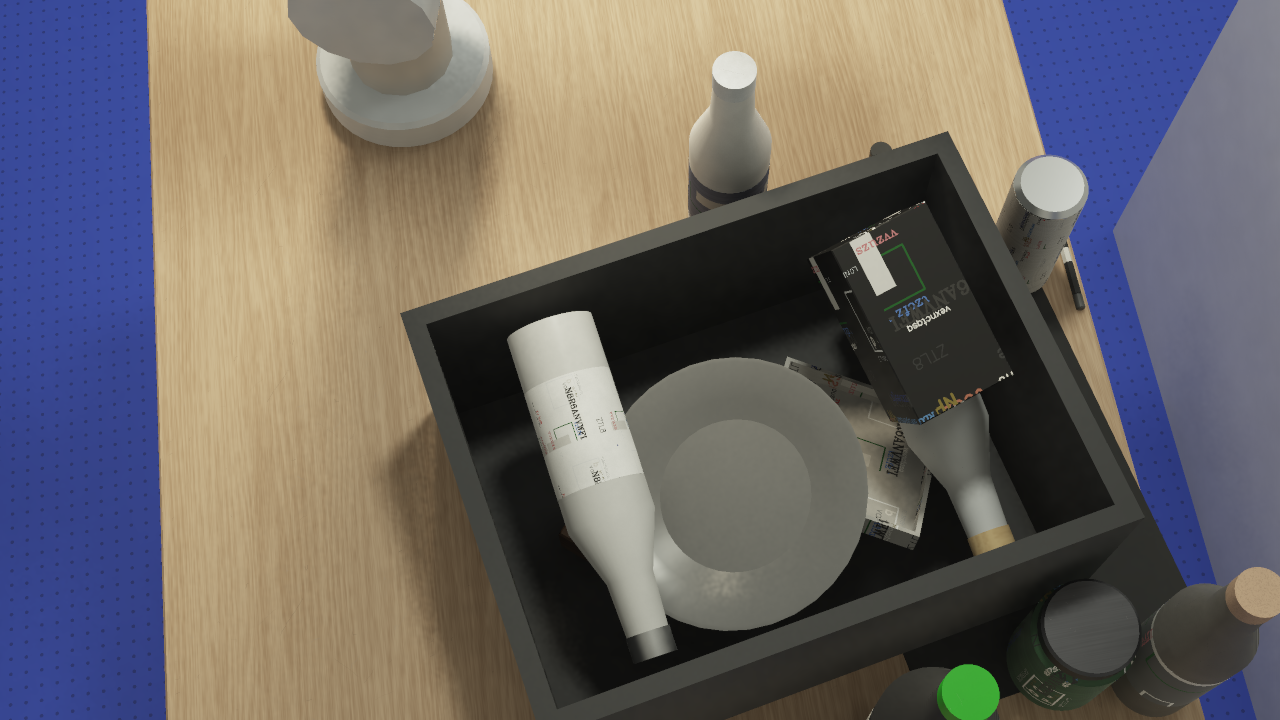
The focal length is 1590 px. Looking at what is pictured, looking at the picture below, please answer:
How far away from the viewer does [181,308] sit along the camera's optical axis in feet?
4.128

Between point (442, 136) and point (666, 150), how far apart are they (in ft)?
0.607

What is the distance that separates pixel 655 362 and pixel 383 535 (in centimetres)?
24.5

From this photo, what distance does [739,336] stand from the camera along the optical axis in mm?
1233

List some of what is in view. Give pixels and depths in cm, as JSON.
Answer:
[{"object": "bottle", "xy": [728, 139], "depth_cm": 111.0}]

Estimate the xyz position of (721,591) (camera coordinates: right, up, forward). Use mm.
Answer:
(54, -155, 1059)

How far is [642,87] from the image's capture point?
4.359 feet

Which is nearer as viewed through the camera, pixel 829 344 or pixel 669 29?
pixel 829 344

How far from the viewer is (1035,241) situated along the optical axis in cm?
115.7

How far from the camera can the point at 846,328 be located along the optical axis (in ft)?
3.527

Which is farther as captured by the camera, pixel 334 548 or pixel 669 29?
pixel 669 29

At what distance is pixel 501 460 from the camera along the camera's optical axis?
119.7 centimetres

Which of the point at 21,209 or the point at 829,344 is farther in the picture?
the point at 21,209

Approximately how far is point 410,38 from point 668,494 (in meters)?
0.393

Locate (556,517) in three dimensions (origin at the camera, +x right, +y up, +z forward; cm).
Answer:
(-6.2, -11.7, 117.9)

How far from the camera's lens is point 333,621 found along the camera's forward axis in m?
1.157

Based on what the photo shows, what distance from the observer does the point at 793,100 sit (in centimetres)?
132.1

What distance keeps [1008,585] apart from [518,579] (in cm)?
35.2
